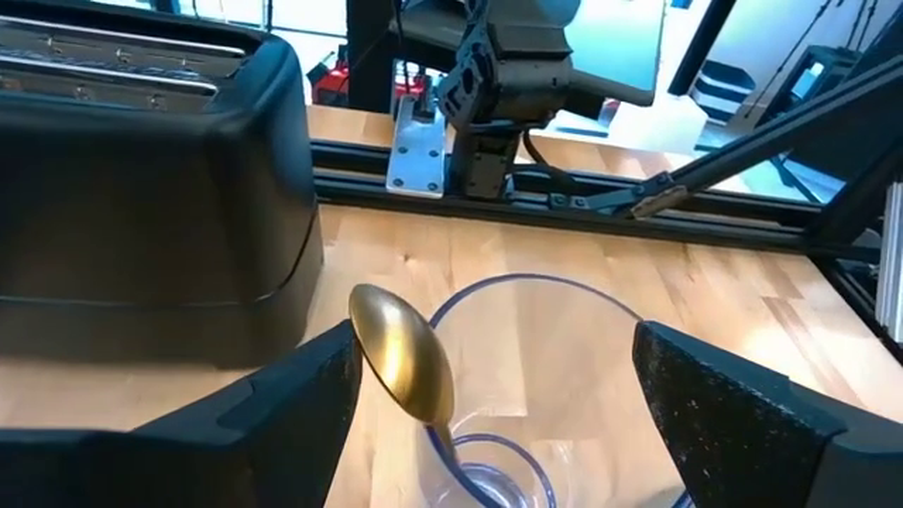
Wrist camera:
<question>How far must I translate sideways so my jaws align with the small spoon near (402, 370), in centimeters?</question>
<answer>2.2 centimeters to the left</answer>
